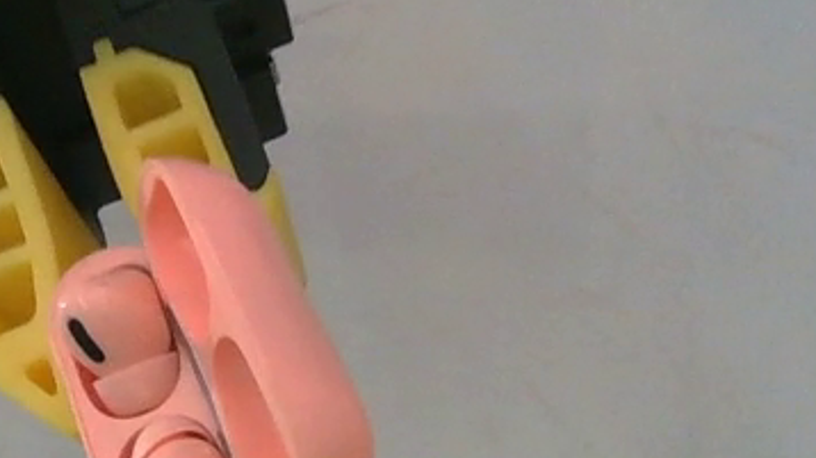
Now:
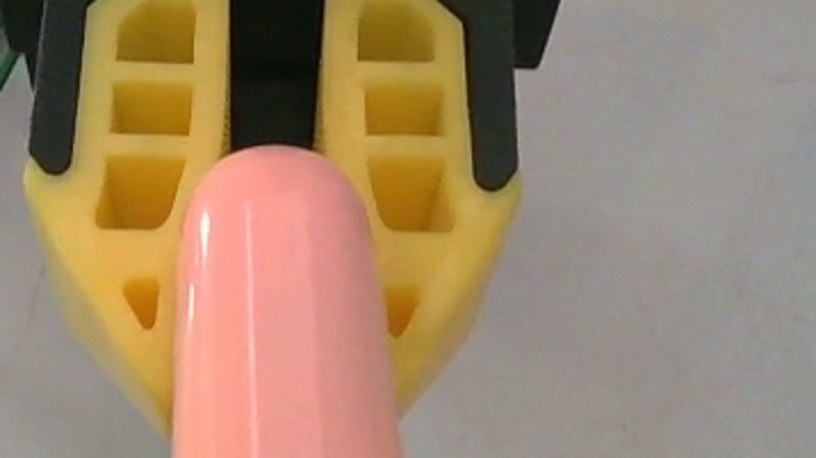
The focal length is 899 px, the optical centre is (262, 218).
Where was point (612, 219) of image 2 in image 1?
[520, 105]
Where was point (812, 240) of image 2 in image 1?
[714, 53]
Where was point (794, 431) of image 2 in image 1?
[742, 235]
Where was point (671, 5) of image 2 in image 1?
out of view
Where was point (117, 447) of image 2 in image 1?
out of view
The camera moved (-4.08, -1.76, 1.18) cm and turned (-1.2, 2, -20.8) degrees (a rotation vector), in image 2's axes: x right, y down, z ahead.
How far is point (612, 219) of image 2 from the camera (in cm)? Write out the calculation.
Match in image 1: (520, 105)
Lens distortion: small
Without the rotation = (520, 105) rotated by (1.2, -2, 20.8) degrees = (514, 180)
Disparity in x = 514 - 612 = -98 px
Pixels from centre = 514 - 262 = 252 px
Depth = (focal length * move right - pixels from centre * move ahead) / disparity = (899 * (-4.08) - 252 * 1.18) / (-98) = (-3667.92 - 297.36) / (-98) = -3965.28 / (-98) = 40.5 cm
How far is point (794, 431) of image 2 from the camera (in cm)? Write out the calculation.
Match in image 1: (742, 235)
Lens distortion: small
Without the rotation = (742, 235) rotated by (1.2, -2, 20.8) degrees = (669, 377)
Disparity in x = 669 - 794 = -125 px
Pixels from centre = 669 - 262 = 407 px
Depth = (focal length * move right - pixels from centre * move ahead) / disparity = (899 * (-4.08) - 407 * 1.18) / (-125) = (-3667.92 - 480.26) / (-125) = -4148.18 / (-125) = 33.2 cm
